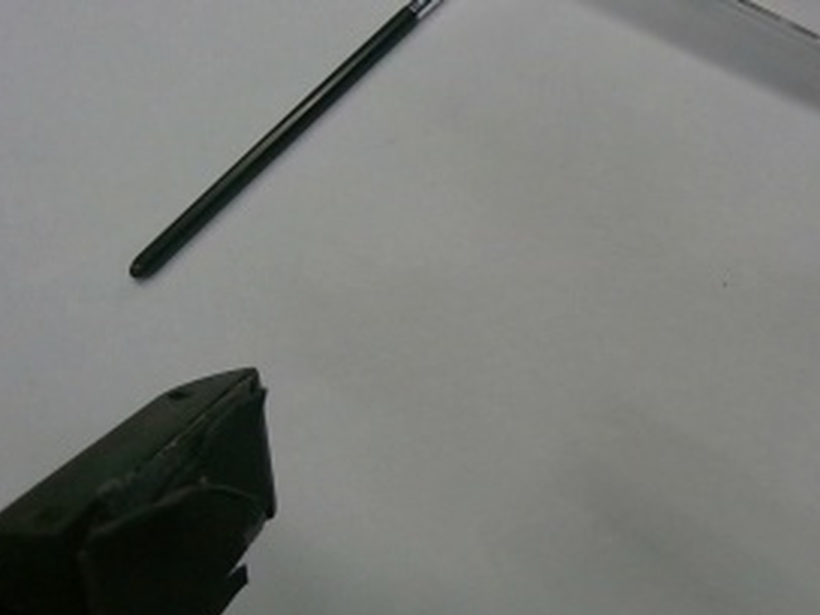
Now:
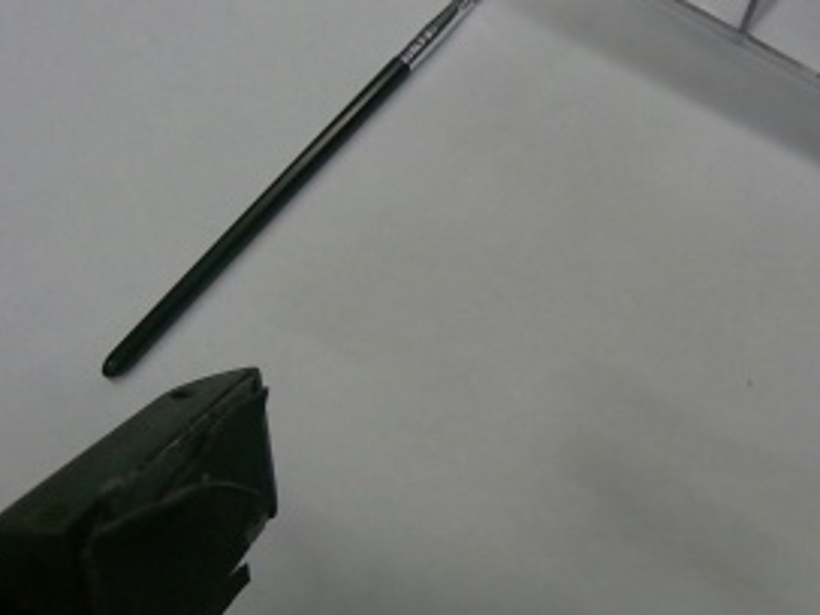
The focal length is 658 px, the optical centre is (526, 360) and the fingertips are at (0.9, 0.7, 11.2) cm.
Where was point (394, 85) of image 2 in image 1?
[401, 33]
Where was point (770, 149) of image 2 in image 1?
[743, 85]
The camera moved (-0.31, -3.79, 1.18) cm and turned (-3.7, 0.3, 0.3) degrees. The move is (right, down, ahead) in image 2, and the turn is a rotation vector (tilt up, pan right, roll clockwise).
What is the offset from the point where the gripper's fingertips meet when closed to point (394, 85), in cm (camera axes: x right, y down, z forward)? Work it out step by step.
Match in image 1: (401, 33)
Lens distortion: small
With the camera's turn undone = (401, 33) rotated by (3.7, -0.3, -0.3) degrees = (391, -21)
Disparity in y = -21 - 85 = -106 px
Pixels from centre = -21 - 360 = -381 px
Depth = (focal length · move down - pixels from centre · move ahead) / disparity = (658 · (-3.79) - (-381) · 1.18) / (-106) = (-2493.82 - (-449.58)) / (-106) = -2044.24 / (-106) = 19.3 cm
Right of the camera = (x - centre x) · depth / focal length = (394 - 526) · 19.3 / 658 = -3.9 cm
Down from the camera = (y - centre y) · depth / focal length = (85 - 360) · 19.3 / 658 = -8.1 cm
Offset = (right, down, depth) - fingertips = (-3.9, -8.1, 19.3) - (0.9, 0.7, 11.2) = (-4.8, -8.8, 8.1) cm
If I closed now, would that point be between the fingertips? no
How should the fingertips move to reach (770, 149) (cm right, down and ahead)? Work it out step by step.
Match in image 1: (743, 85)
Lens distortion: small
With the camera's turn undone = (743, 85) rotated by (3.7, -0.3, -0.3) degrees = (744, 33)
Disparity in y = 33 - 149 = -116 px
Pixels from centre = 33 - 360 = -327 px
Depth = (focal length · move down - pixels from centre · move ahead) / disparity = (658 · (-3.79) - (-327) · 1.18) / (-116) = (-2493.82 - (-385.86)) / (-116) = -2107.96 / (-116) = 18.2 cm
Right of the camera = (x - centre x) · depth / focal length = (770 - 526) · 18.2 / 658 = 6.7 cm
Down from the camera = (y - centre y) · depth / focal length = (149 - 360) · 18.2 / 658 = -5.8 cm
Offset = (right, down, depth) - fingertips = (6.7, -5.8, 18.2) - (0.9, 0.7, 11.2) = (5.8, -6.5, 7.0) cm
If I closed now, would that point be between the fingertips? no
